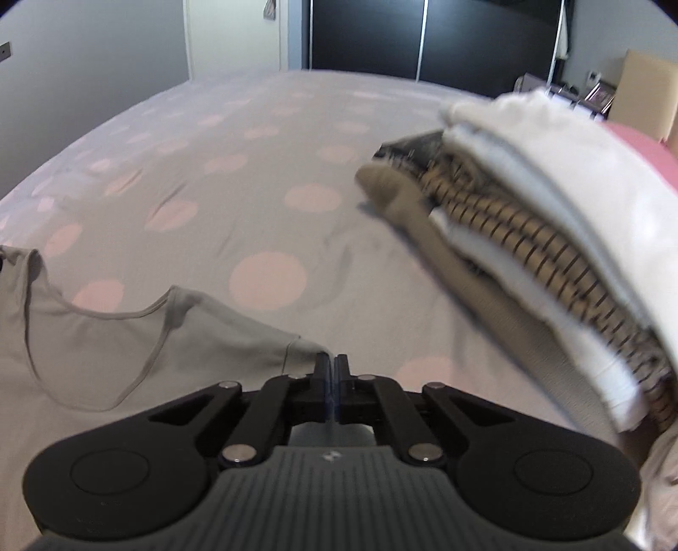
Estimate depth: the surface at (479,80). 163.3 cm
Of the surface at (496,154) and the surface at (210,134), which has the smaller depth? The surface at (496,154)
If I drew a straight line from the surface at (401,21) to the surface at (479,80), how long would it be? 64.4 cm
Work out how far the surface at (476,471) is from the camera's viewpoint. 5.0 cm
From the camera, how far is the surface at (416,377)? 23.8 cm
